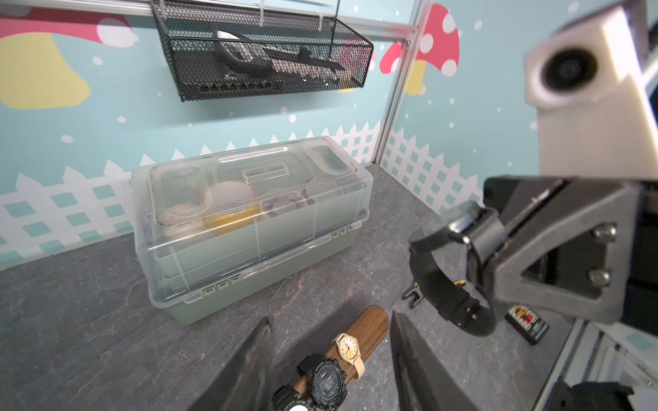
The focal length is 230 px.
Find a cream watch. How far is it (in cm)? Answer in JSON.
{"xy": [345, 341], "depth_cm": 35.0}
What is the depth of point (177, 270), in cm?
31.9
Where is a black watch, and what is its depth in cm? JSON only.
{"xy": [323, 371], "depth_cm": 31.2}
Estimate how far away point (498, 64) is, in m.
0.57
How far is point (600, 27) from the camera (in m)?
0.10
